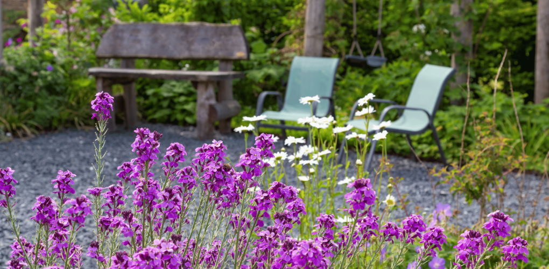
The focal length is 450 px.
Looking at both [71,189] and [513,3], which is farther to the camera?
[513,3]

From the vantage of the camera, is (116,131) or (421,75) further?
(116,131)

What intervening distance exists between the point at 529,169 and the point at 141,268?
4076 mm

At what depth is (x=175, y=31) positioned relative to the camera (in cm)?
548

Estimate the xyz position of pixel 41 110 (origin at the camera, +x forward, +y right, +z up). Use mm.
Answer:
(4816, -2479, 255)

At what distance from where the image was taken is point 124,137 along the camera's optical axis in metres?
4.85

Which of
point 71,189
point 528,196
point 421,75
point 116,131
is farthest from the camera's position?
point 116,131

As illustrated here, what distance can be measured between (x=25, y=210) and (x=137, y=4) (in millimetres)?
4319

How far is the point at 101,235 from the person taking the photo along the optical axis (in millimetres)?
1131

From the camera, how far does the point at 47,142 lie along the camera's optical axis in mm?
4484

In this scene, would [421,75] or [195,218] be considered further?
[421,75]

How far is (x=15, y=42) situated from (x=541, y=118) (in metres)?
9.88

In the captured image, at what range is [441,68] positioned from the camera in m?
4.11

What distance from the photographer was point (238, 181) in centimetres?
108

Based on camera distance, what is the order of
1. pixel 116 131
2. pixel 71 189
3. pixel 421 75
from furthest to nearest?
pixel 116 131 > pixel 421 75 > pixel 71 189

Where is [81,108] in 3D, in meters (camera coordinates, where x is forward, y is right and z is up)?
(5.27, -2.25, 0.30)

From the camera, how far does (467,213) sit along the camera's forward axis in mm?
2908

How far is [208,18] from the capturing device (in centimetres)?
606

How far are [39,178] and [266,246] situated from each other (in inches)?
114

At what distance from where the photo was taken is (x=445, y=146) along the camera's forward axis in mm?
4270

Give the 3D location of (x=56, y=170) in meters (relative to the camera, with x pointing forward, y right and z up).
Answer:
(3.54, -1.71, -0.28)

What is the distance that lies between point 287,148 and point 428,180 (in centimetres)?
156

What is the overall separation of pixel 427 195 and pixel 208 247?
2.37 m
